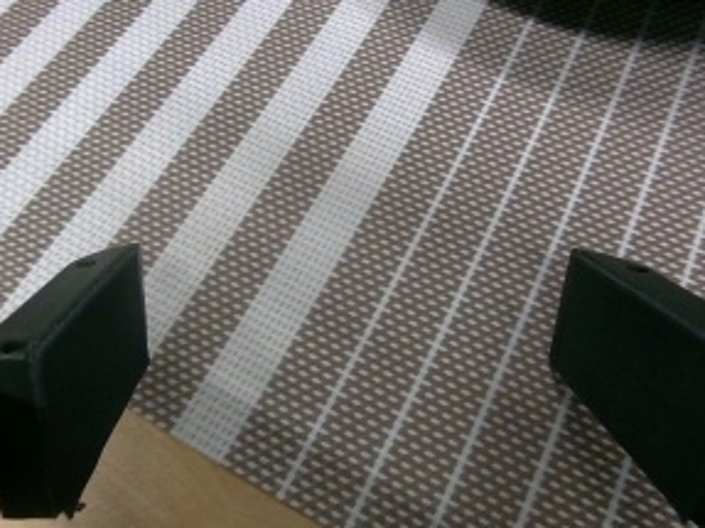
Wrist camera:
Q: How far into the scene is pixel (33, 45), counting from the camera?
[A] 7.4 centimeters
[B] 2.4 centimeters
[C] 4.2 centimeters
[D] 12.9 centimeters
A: D
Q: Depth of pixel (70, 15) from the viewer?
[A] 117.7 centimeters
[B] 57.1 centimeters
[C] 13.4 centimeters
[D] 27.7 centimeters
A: C
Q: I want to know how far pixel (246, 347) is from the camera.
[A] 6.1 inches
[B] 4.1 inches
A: B
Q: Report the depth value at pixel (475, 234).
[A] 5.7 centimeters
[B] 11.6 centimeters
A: B
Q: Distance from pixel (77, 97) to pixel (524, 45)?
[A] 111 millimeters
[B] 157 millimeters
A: A
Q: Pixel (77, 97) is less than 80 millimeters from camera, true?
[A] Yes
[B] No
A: B
